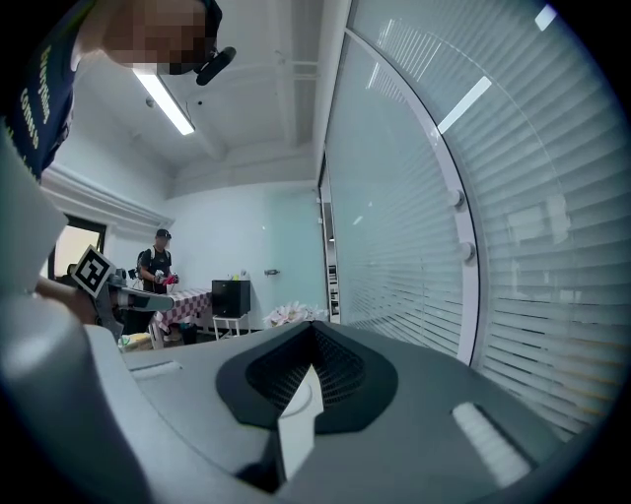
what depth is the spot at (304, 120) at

Estimated at 7.2 ft.

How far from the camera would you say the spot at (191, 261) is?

Approximately 6.9 ft.

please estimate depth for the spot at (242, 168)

Maybe 8.1 ft.

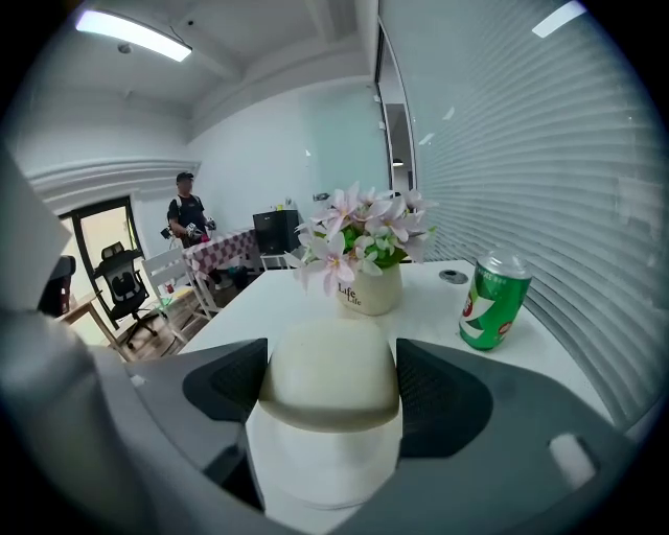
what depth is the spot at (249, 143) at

Estimated at 5.5 ft.

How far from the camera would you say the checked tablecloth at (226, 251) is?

Approximately 4.6 ft.

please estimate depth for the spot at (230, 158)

Maybe 5.9 ft.

